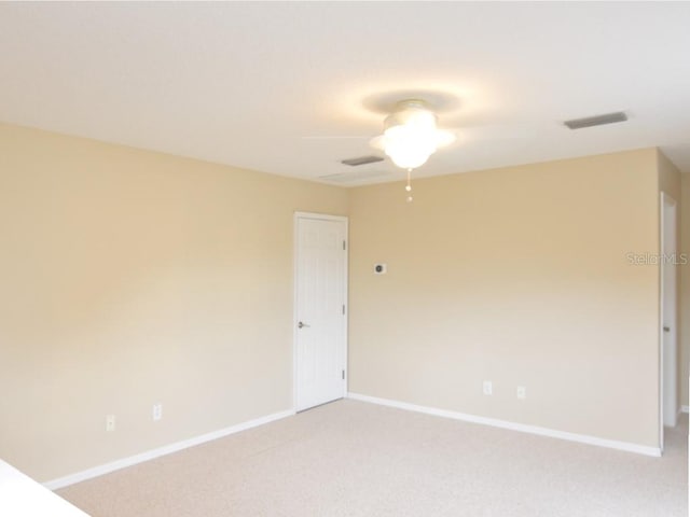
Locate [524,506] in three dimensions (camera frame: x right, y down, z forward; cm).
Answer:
(113, 157, 308)

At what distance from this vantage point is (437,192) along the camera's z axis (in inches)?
200

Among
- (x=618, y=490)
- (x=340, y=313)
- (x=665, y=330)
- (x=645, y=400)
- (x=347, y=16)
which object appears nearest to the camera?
(x=347, y=16)

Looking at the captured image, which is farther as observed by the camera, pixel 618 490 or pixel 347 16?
pixel 618 490

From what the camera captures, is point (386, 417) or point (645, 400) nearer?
point (645, 400)

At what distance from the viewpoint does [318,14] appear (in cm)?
181

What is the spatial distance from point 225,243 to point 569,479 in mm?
3339

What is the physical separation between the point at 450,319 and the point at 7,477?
393 centimetres

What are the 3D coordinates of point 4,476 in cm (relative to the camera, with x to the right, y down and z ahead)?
(-123, 79, 176)

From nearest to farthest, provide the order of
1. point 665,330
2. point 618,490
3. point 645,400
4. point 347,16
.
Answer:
point 347,16, point 618,490, point 645,400, point 665,330

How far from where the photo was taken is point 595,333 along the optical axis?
412cm

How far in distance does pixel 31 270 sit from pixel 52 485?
1.45 meters

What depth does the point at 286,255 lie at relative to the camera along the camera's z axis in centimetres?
505

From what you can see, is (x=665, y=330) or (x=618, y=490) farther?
(x=665, y=330)

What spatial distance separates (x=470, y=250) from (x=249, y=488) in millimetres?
2935

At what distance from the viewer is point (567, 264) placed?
168 inches

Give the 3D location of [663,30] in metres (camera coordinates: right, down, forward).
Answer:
(1.25, -0.90, 1.92)

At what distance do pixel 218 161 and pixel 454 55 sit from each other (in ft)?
8.93

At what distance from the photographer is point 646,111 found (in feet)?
9.62

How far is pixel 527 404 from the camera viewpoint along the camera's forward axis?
4.46m

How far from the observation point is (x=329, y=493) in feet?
10.7

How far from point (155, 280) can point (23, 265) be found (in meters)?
0.95

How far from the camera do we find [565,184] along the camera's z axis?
4285 millimetres
